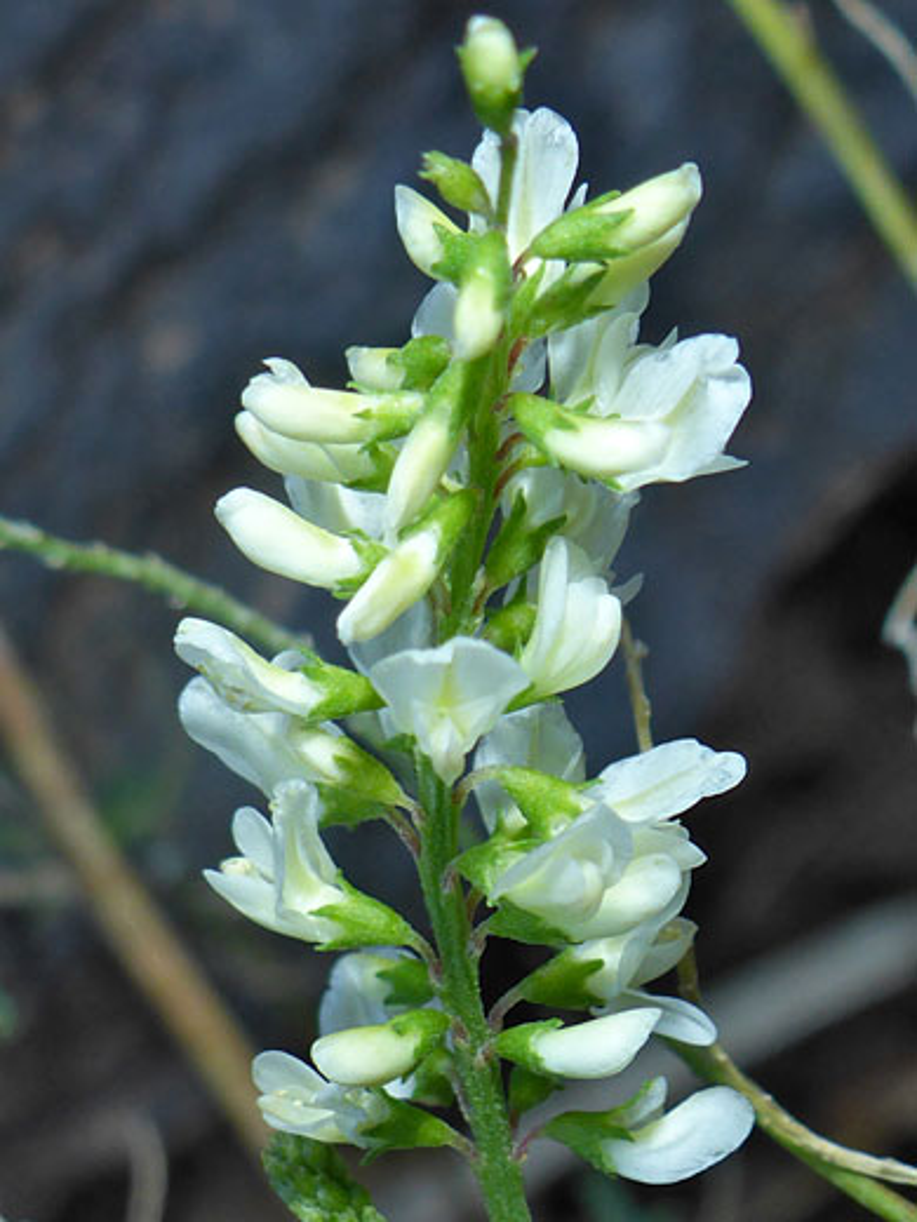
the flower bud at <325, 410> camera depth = 0.051 metres.
